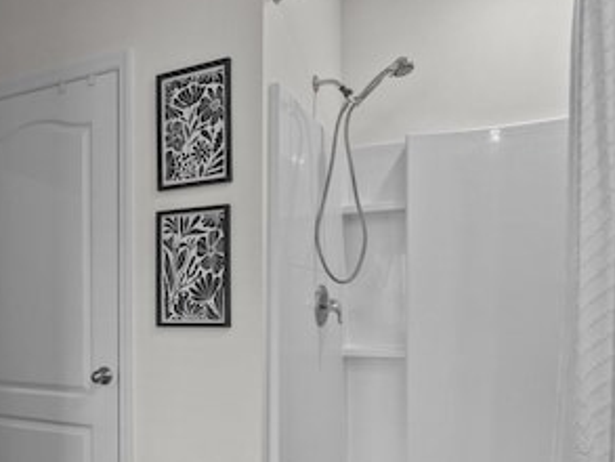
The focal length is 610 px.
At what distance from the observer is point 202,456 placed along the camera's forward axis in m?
1.93

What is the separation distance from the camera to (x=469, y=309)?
2611 mm

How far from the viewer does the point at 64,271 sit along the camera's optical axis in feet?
7.19

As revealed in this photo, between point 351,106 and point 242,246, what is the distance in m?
0.81

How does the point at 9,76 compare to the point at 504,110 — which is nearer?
the point at 9,76

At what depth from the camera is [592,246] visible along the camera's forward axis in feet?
5.30

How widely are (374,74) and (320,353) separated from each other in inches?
52.2

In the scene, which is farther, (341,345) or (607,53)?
(341,345)

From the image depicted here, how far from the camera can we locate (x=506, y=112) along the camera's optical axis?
9.35ft

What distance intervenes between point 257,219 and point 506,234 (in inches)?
44.1

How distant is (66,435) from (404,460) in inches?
57.0

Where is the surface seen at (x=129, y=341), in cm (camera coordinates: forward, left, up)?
(206, 63, -39)

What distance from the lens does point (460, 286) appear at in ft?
8.63

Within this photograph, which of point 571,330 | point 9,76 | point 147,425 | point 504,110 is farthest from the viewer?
point 504,110

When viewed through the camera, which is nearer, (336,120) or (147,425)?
(147,425)

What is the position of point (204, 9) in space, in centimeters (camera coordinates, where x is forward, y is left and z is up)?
(212, 36, 71)

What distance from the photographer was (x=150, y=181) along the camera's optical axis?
2115mm

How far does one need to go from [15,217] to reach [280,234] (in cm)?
110

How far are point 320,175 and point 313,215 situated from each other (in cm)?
20

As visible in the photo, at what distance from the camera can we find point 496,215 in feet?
8.63

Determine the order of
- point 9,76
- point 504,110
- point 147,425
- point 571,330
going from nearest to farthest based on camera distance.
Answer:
point 571,330 < point 147,425 < point 9,76 < point 504,110

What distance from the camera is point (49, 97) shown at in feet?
7.54

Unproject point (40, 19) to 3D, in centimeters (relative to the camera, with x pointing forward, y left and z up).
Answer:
(238, 105, 82)
